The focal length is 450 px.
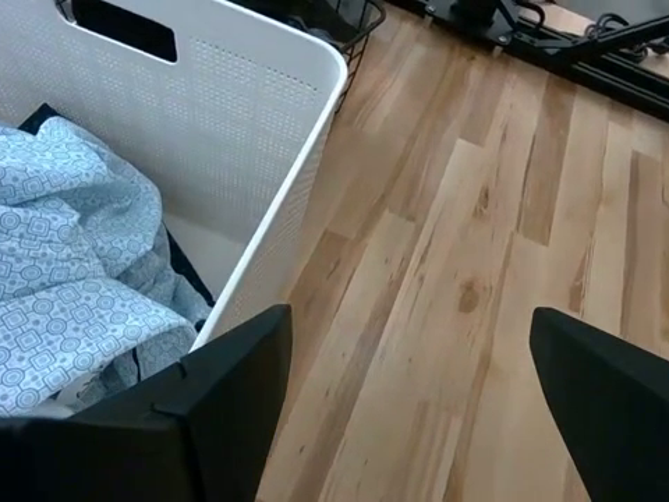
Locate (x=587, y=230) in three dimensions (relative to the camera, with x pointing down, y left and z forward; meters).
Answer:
(-0.023, -0.291, 0.496)

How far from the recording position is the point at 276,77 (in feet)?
0.866

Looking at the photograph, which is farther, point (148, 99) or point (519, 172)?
point (519, 172)

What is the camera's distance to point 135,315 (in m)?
0.219

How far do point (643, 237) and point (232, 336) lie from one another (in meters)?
0.568

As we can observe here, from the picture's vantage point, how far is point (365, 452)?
0.349 m

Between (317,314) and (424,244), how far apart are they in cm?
13.4

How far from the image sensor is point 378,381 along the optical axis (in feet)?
1.240

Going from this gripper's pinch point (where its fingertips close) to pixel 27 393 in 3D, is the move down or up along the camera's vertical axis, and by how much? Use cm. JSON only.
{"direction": "down", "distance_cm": 3.6}

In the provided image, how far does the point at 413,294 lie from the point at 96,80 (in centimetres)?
30.3

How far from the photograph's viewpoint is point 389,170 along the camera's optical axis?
497 millimetres

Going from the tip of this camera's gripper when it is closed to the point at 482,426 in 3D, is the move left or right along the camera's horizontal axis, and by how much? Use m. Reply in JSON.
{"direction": "right", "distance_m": 0.107}

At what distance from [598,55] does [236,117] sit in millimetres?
556

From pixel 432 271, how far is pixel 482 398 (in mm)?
126

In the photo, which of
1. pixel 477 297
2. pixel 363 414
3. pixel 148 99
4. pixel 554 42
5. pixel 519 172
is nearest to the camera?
pixel 148 99

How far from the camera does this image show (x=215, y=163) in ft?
1.128

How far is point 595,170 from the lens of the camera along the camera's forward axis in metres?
0.549

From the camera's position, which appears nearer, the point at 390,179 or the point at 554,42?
the point at 390,179

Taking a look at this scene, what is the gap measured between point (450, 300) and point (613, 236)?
0.766 feet

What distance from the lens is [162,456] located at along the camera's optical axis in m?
0.054

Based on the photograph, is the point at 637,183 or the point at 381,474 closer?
the point at 381,474

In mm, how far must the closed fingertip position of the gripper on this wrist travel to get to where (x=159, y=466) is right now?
67

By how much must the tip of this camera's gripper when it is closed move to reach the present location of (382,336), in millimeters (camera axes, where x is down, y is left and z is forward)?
(56, -25, 291)

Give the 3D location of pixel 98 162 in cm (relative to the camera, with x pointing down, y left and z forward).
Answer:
(-4.6, 12.2, 24.4)

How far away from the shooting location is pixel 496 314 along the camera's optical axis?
42.6cm

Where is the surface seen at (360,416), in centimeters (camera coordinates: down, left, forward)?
(13.3, -2.1, 36.2)

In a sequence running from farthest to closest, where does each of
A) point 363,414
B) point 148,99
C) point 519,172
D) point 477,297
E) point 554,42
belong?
point 554,42 > point 519,172 > point 477,297 > point 363,414 > point 148,99
